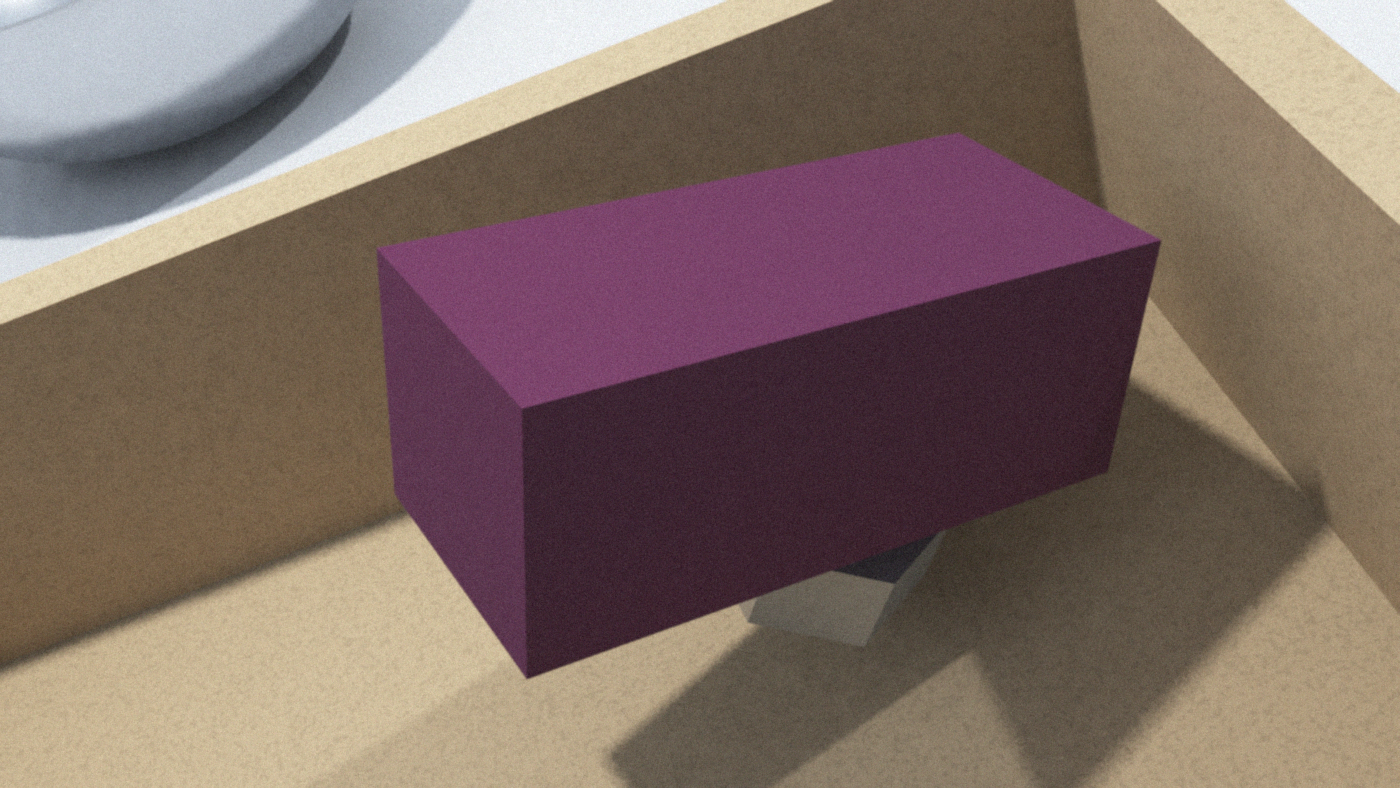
> Range to the spot at (x=64, y=431), in cm?
26.8 centimetres
> From this vantage point, how far off is the spot at (x=46, y=560), in cm?
28.6 centimetres
> is the spot at (x=357, y=292) more distant from the lens than the block at pixel (x=748, y=382)
True or false?
true
> Depth to the spot at (x=1329, y=127), please. (Unit: cm)
18.9 centimetres
> How far is the spot at (x=42, y=651) from me, looking through this camera, in cm?
29.9 centimetres
> How much distance separates the camera from the spot at (x=826, y=106), in cm?
26.1 centimetres
> What's the distance to the spot at (x=710, y=620) from the camera position, in cm?
25.4 centimetres
> How far apart, point to point, are the spot at (x=710, y=620) and the block at pixel (x=748, y=382), in cm?
9.0 centimetres
